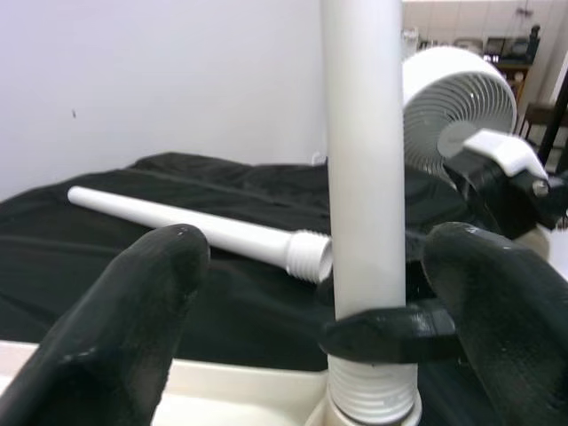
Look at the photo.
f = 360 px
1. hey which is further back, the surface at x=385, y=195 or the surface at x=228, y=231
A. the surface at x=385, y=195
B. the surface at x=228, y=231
B
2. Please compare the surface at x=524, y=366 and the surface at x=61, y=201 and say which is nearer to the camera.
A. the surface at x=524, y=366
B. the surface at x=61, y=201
A
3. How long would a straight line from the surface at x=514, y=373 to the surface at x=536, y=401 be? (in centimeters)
0.5 cm
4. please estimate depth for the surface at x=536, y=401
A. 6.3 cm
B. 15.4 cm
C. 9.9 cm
A
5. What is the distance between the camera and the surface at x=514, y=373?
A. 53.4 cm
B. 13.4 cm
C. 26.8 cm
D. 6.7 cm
D
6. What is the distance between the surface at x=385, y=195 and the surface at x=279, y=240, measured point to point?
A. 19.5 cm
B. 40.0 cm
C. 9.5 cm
A
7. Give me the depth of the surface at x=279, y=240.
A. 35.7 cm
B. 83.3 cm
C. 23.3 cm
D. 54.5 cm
A
